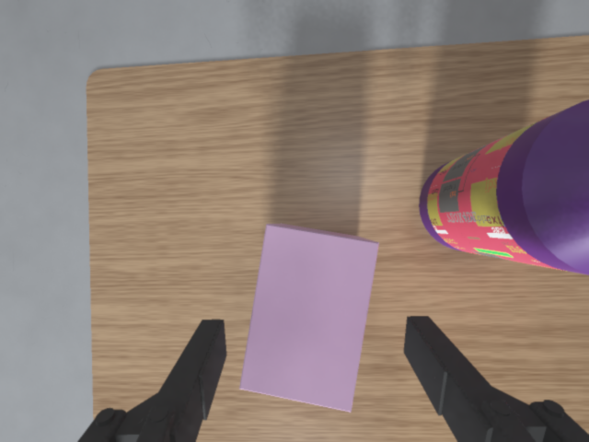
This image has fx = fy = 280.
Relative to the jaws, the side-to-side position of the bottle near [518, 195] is 3 inches to the right.
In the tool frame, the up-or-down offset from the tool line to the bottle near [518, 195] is 3 inches up.
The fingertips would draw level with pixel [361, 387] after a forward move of 2 inches.
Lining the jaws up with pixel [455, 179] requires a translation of 3 inches to the right and 3 inches up.
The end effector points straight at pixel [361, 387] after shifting 1 inch to the right and 3 inches down.
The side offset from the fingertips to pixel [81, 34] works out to 7 inches to the left.
